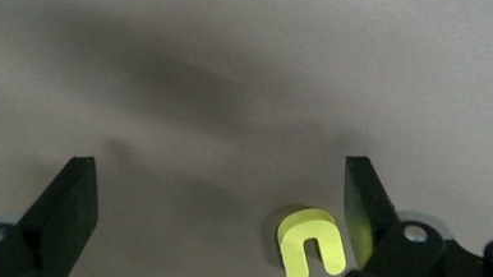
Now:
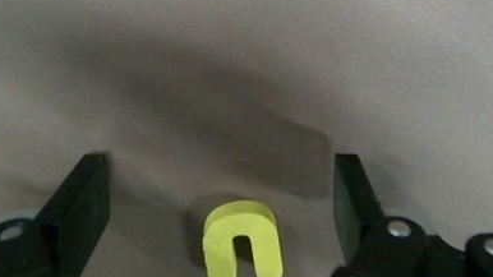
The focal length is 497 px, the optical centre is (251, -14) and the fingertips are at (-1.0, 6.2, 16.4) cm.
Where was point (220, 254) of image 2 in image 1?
[294, 255]
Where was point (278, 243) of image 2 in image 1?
[340, 242]
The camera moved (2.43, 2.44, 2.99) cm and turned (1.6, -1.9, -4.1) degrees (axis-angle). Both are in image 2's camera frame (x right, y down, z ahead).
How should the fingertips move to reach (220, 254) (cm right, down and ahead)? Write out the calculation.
Same point in image 1: (294, 255)
Lens distortion: small
With the camera's turn undone = (294, 255) rotated by (-1.6, 1.9, 4.1) degrees = (291, 277)
Shift in x = 291 − 220 = 71 px
Pixels from centre = 291 − 251 = 40 px
Depth = (focal length × move right − pixels from centre × move ahead) ÷ shift = (497 × 2.43 − 40 × 2.99) ÷ 71 = (1207.71 − 119.6) ÷ 71 = 1088.11 ÷ 71 = 15.3 cm
Right of the camera = (x − centre x) × depth ÷ focal length = (220 − 251) × 15.3 ÷ 497 = -1.0 cm
Down from the camera = (y − centre y) × depth ÷ focal length = (254 − (-14)) × 15.3 ÷ 497 = 8.3 cm
Offset = (right, down, depth) − fingertips = (-1.0, 8.3, 15.3) − (-1.0, 6.2, 16.4) = (0.0, 2.1, -1.1) cm
Would the fingertips close on that exact spot? no
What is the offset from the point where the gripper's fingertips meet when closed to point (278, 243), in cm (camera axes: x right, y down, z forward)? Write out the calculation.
Same point in image 1: (340, 242)
Lens distortion: small
With the camera's turn undone = (340, 242) rotated by (-1.6, 1.9, 4.1) degrees = (339, 268)
Shift in x = 339 − 278 = 61 px
Pixels from centre = 339 − 251 = 88 px
Depth = (focal length × move right − pixels from centre × move ahead) ÷ shift = (497 × 2.43 − 88 × 2.99) ÷ 61 = (1207.71 − 263.12) ÷ 61 = 944.59 ÷ 61 = 15.5 cm
Right of the camera = (x − centre x) × depth ÷ focal length = (278 − 251) × 15.5 ÷ 497 = 0.8 cm
Down from the camera = (y − centre y) × depth ÷ focal length = (243 − (-14)) × 15.5 ÷ 497 = 8.0 cm
Offset = (right, down, depth) − fingertips = (0.8, 8.0, 15.5) − (-1.0, 6.2, 16.4) = (1.8, 1.8, -0.9) cm
Would the fingertips close on that exact spot? no
